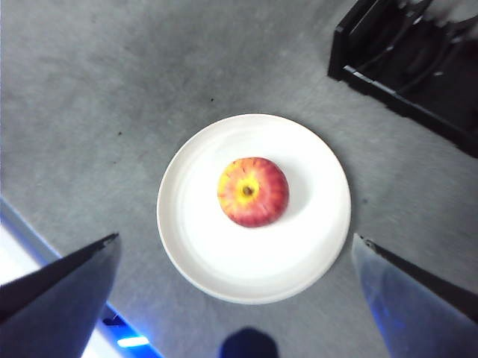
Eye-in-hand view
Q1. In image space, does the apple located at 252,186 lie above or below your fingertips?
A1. above

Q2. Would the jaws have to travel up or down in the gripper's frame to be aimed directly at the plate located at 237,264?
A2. down

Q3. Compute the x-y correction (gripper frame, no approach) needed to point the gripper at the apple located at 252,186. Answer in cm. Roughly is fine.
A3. 1 cm right, then 5 cm down

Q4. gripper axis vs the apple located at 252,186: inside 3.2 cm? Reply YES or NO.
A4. NO

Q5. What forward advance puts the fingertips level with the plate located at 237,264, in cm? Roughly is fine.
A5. 18 cm

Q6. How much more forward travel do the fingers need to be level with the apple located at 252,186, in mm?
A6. 174 mm

